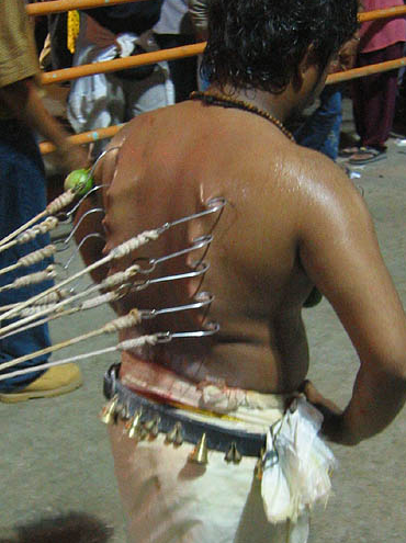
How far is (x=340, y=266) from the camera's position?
1464mm

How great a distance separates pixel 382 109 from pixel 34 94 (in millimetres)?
3918

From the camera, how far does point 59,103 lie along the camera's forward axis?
710cm

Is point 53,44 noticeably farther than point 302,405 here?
Yes

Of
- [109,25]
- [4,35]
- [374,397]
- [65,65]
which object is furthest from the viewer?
[65,65]

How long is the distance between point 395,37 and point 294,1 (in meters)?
5.00

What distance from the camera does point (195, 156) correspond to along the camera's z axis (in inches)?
62.4

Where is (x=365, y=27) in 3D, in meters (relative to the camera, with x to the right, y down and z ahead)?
(1.15, -1.72, 6.30)

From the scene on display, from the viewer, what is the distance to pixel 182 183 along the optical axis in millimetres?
1593

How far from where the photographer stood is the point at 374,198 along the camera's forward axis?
5626 millimetres

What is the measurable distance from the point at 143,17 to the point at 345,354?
2.25 metres

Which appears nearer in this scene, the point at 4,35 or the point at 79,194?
the point at 79,194

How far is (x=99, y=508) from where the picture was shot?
2.84m

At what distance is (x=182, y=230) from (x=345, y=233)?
1.00 feet

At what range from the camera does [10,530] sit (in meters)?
2.75

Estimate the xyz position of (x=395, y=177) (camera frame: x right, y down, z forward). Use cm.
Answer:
(131, -64, 606)

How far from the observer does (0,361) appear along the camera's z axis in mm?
3468

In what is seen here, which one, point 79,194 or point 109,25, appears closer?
point 79,194

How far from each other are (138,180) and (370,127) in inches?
200

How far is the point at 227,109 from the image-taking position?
5.31 feet

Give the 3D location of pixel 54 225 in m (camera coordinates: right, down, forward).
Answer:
(-0.30, -0.09, 1.79)

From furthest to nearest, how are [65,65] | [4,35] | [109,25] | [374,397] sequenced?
[65,65] > [109,25] > [4,35] > [374,397]

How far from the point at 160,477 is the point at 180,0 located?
419 cm
